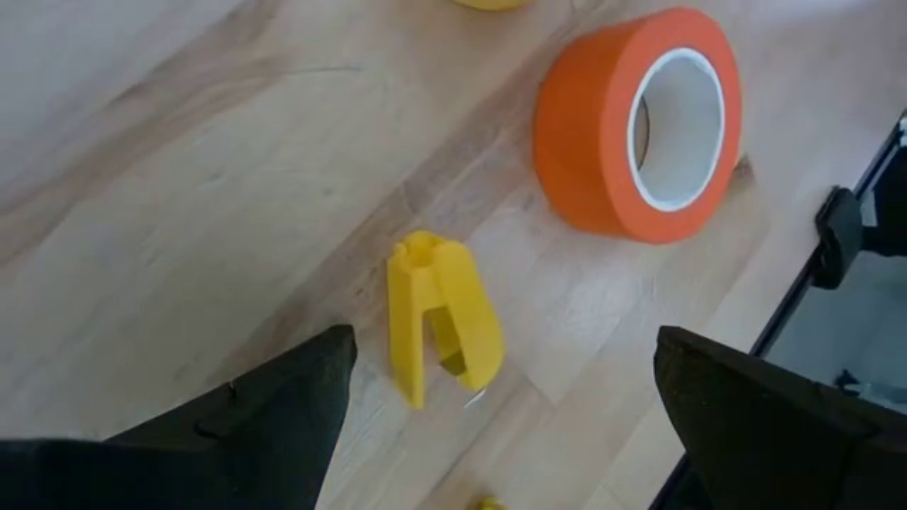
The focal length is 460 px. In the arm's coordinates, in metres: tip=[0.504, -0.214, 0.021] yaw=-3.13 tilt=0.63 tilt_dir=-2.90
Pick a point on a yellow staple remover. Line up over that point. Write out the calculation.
Yellow staple remover: at (441, 325)
Spot straight below the gripper: (497, 339)
Gap right in the picture ≈ -0.013 m
Gap up in the picture ≈ 0.004 m
Picture right, in the arm's axes = (cos(yaw), sin(yaw)) = (cos(-3.13), sin(-3.13)) = (-1.000, -0.012)
Picture up, in the arm's axes = (-sin(yaw), cos(yaw)) = (0.012, -1.000)
Move = gap right × picture right + gap up × picture up = -0.013 × (-1.000, -0.012) + 0.004 × (0.012, -1.000) = (0.013, -0.004) m
New position = tip + move = (0.504, -0.214) + (0.013, -0.004) = (0.517, -0.218) m
Distance to move = √(0.013² + (-0.004)²) = 0.014 m
Lined up before moving (within 0.02 m)? 0.014 < 0.02, so yes
